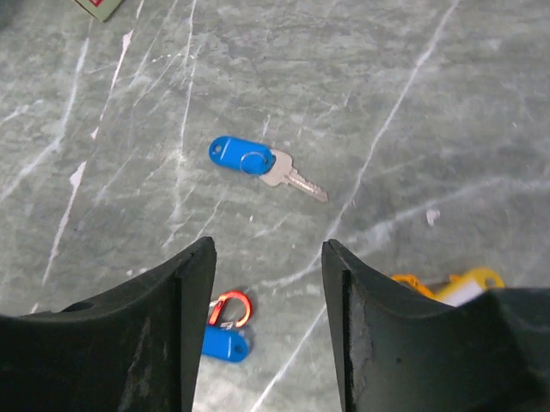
**The red clip is on the left or the right of the end effector?**
left

**Question for the scene: gripper goes 5 cm ahead in its facing direction — is the shiny metal key at <281, 172> still beyond it? (yes/no)**
yes

**how far forward along the tool axis is the blue-tagged key at <235, 154> relative to the finger tips
In cm, please.**
around 9.3 cm

**Say the depth of the red clip. In cm, please.**
around 22.0 cm

**So if I just push forward from here, do I pass within 2 cm of the blue-tagged key at <235, 154>? (yes/no)**
no

